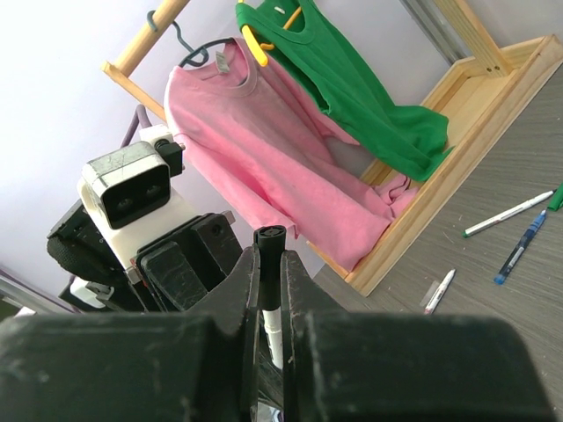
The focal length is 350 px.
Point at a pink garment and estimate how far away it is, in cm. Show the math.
Location: (249, 125)
Edge pixels: (177, 67), (375, 242)
Apparent span = sqrt((375 - 177)^2 + (242 - 67)^2) = 264 px
Physical span: about 43.3 cm
Depth = focal length * physical span / apparent span = 350 * 43.3 / 264 = 57.4 cm
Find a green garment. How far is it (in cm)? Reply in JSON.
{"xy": [350, 101], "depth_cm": 54.6}
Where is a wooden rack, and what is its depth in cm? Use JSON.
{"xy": [486, 90], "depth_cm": 72.6}
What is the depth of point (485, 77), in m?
0.751
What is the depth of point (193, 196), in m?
0.743
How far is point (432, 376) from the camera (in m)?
0.030
